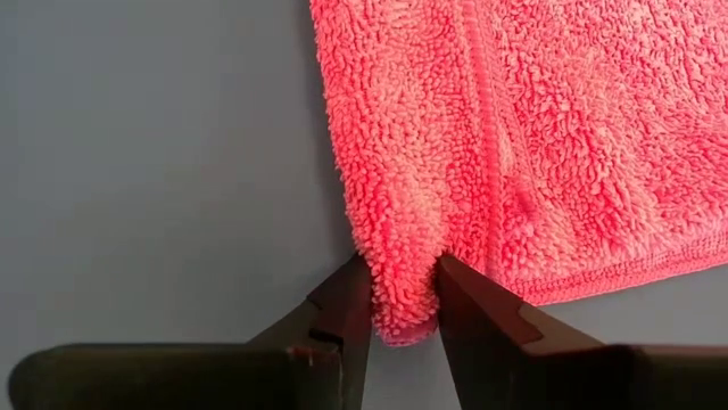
- fingertip-to-bright pink terry towel located at x=529, y=112 distance: 0.07 m
